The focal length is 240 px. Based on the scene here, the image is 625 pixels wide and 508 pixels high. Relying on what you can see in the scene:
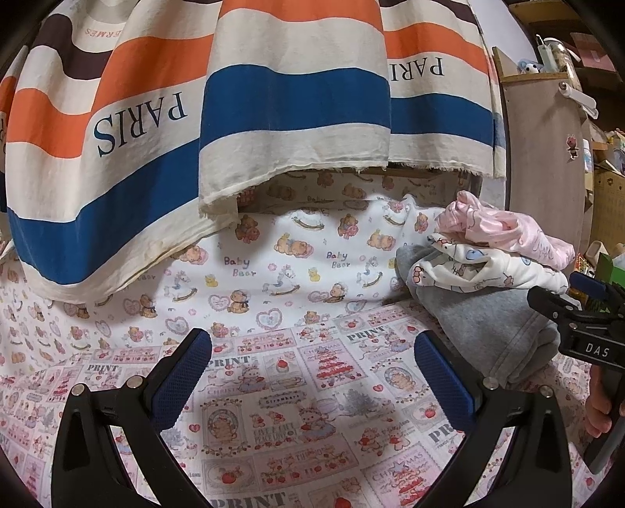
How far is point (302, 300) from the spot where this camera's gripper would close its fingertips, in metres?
0.187

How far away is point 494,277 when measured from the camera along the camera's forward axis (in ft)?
0.576

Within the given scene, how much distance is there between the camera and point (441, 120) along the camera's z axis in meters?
0.264

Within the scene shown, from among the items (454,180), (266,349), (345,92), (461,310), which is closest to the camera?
(345,92)

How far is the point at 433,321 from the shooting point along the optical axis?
0.983 ft

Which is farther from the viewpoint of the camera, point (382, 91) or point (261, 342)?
point (261, 342)

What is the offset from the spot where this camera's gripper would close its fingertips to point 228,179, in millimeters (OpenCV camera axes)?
(-63, -97, 38)

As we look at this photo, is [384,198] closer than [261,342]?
No

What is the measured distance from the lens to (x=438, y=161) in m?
0.290

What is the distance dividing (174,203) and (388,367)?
291mm

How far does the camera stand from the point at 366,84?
0.194m

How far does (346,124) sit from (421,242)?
0.220 metres

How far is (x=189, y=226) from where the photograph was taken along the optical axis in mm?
240

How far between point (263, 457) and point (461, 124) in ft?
1.463

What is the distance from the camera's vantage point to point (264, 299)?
30.3cm

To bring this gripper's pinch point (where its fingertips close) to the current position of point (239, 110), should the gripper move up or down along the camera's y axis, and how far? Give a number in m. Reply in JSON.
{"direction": "up", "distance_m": 0.154}

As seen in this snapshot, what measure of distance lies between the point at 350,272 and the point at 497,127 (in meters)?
0.377

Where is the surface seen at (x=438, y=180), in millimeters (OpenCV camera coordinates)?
(269, -171, 440)

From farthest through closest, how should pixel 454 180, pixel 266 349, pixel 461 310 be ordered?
pixel 454 180 → pixel 266 349 → pixel 461 310

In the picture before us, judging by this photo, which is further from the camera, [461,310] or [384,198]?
[384,198]

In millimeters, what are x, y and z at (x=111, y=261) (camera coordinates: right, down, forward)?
(-203, 0, 182)

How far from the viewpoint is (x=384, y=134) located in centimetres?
22.3

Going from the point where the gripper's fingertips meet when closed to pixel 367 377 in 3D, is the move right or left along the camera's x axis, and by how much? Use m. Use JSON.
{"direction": "right", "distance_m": 0.057}

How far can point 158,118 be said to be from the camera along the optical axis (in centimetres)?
18.2

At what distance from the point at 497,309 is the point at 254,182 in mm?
262

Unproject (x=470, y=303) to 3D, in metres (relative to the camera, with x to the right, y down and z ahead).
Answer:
(0.174, 0.047, 0.219)

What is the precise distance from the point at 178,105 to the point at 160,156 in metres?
0.063
